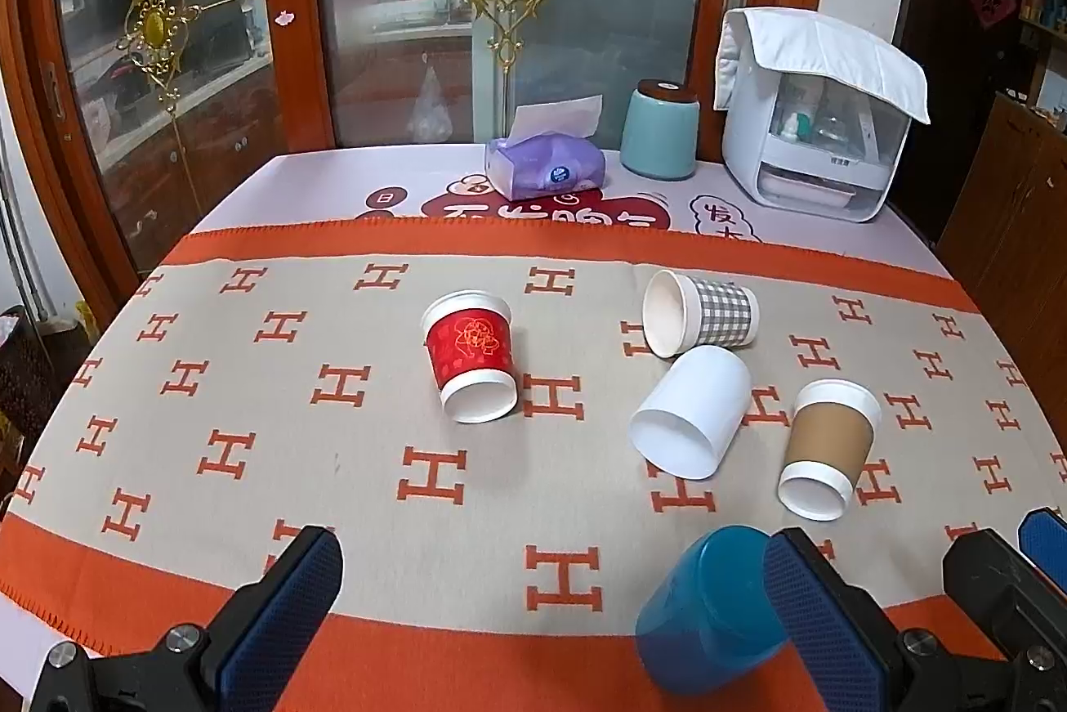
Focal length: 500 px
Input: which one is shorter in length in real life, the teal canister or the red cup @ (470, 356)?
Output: the red cup
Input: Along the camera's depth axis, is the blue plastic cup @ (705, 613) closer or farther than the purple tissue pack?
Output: closer
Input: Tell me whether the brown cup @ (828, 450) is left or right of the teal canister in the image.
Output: right
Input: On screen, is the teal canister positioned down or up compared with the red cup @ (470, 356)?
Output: up
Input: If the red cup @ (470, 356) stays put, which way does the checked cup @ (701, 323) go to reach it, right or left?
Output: left
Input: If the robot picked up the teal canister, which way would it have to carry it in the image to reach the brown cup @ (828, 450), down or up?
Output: down
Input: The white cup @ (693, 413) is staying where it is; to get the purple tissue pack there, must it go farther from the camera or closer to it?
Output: closer
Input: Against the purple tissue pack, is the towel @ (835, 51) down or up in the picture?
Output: up
